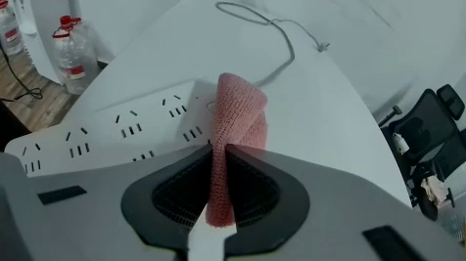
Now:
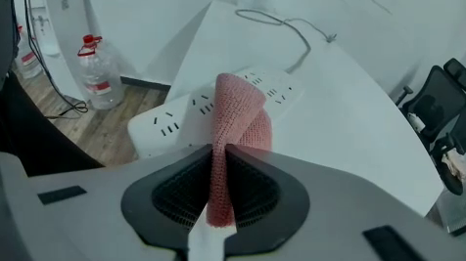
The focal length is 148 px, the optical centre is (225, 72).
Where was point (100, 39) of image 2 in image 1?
[78, 21]
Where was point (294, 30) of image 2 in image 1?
[281, 33]
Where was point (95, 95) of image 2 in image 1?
[69, 79]
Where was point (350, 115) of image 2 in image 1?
[324, 156]
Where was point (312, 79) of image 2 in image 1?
[284, 100]
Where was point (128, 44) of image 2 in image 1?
[107, 28]
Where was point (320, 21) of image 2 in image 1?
[314, 25]
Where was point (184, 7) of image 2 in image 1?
out of view
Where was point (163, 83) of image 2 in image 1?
hidden
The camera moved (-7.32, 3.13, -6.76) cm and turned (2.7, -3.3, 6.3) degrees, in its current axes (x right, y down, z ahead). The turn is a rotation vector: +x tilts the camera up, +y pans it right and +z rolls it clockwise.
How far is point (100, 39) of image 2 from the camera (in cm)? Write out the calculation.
In image 1: (78, 21)
Lens distortion: too large to triangulate
Estimated depth ≈ 78.7 cm
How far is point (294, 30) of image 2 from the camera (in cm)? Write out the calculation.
In image 1: (281, 33)
Lens distortion: too large to triangulate
Estimated depth ≈ 57.3 cm
